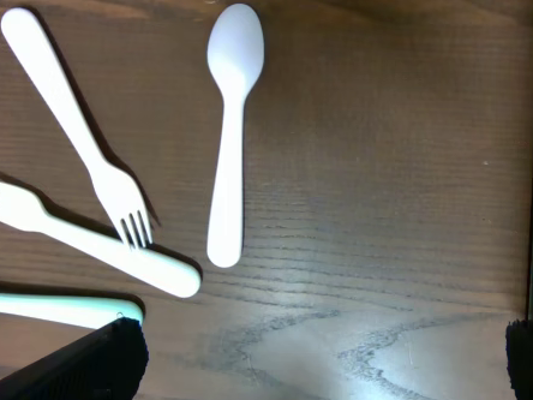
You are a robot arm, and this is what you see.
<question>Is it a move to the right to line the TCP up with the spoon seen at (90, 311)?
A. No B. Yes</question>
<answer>A. No</answer>
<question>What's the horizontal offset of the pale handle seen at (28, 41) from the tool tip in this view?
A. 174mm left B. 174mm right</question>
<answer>A. 174mm left</answer>
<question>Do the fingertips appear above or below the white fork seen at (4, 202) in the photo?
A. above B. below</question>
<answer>B. below</answer>
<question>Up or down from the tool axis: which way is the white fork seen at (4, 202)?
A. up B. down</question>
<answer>B. down</answer>
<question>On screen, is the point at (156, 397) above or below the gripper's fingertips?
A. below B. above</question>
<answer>A. below</answer>
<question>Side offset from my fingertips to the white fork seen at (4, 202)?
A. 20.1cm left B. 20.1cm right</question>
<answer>A. 20.1cm left</answer>
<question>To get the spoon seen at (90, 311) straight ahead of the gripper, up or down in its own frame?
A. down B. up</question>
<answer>A. down</answer>
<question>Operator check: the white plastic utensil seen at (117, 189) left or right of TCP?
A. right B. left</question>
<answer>B. left</answer>
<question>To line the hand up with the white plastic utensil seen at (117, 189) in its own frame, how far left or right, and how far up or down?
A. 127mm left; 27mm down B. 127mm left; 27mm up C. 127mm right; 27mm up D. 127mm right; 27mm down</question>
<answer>A. 127mm left; 27mm down</answer>
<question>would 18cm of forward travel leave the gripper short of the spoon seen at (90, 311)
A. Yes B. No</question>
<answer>B. No</answer>
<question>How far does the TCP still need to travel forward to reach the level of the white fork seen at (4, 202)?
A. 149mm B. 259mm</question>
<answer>A. 149mm</answer>
